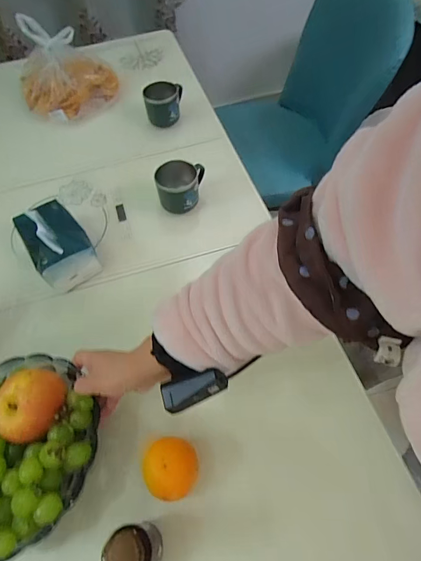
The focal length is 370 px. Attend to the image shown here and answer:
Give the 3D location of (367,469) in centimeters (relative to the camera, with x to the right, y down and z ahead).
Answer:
(21.4, 25.8, 52.5)

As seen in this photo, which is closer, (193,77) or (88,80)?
(88,80)

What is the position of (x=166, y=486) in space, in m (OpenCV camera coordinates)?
(-0.053, 0.239, 0.437)

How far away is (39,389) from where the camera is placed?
1.500 feet

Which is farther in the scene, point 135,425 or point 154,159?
point 154,159

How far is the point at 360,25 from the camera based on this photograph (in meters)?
1.036

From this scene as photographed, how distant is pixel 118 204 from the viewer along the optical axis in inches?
29.07

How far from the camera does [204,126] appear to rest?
35.45 inches

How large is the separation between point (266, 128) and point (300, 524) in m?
1.211

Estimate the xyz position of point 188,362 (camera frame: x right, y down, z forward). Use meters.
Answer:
(-0.024, 0.086, 0.391)

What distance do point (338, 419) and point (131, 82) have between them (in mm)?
960

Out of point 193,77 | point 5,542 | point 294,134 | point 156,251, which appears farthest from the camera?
point 294,134

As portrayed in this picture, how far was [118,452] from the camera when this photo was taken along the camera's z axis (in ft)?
1.703

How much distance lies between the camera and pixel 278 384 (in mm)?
574

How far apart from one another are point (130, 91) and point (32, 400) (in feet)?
2.722

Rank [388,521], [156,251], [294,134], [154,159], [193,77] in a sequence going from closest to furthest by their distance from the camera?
[388,521], [156,251], [154,159], [193,77], [294,134]

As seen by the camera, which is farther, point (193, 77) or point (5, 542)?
point (193, 77)

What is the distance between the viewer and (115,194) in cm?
74.8

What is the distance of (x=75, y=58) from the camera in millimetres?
886

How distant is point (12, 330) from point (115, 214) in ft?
0.929

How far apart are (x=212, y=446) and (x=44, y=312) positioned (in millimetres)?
364

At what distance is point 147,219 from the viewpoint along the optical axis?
2.432 ft

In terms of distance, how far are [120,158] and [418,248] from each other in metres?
0.743
